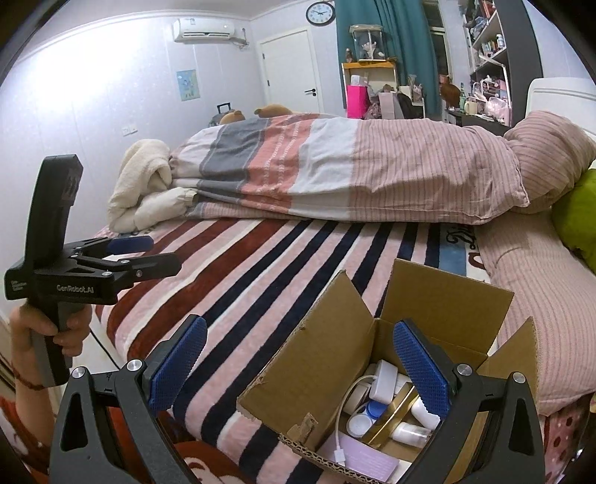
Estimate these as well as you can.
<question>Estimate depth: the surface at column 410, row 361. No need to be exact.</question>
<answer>Around 9 centimeters.</answer>
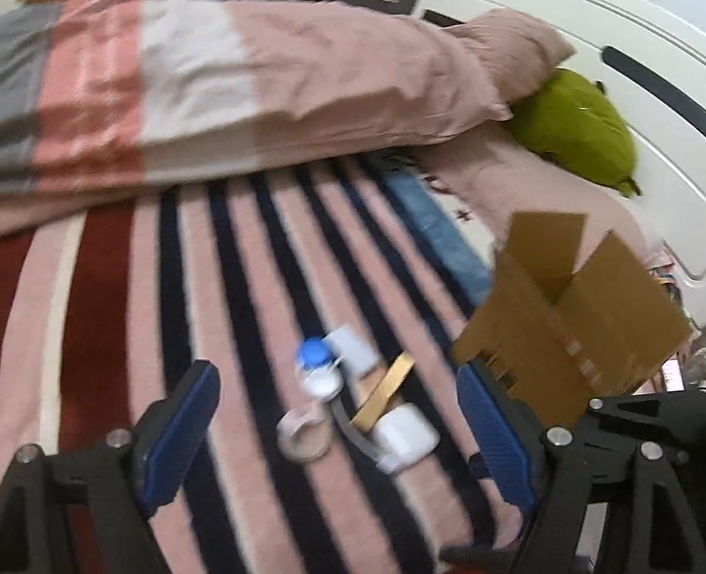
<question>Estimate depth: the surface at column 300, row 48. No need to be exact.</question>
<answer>Around 47 centimeters.</answer>
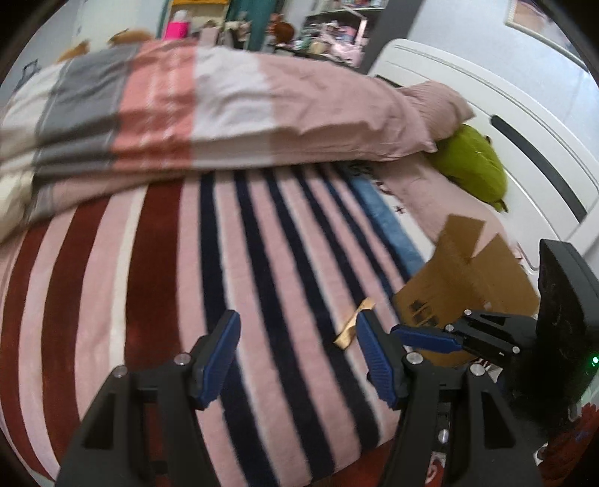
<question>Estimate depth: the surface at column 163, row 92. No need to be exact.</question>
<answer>Around 30 centimeters.</answer>
